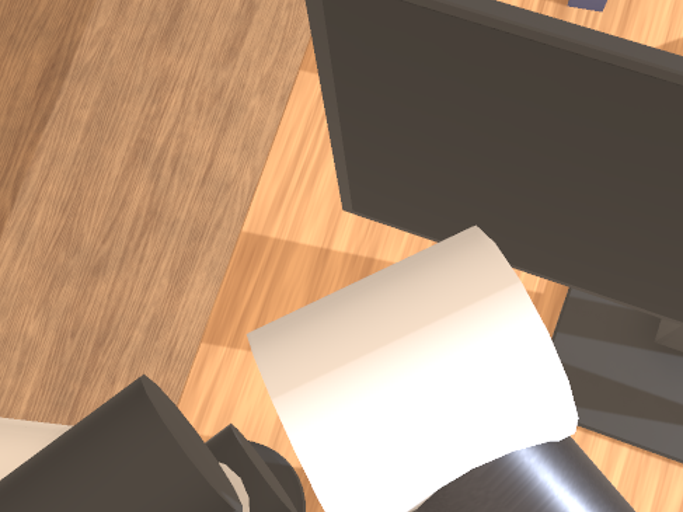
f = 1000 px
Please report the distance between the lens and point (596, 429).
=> about 34.0 inches
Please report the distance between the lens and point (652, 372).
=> about 34.3 inches
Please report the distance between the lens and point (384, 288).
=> about 13.8 inches
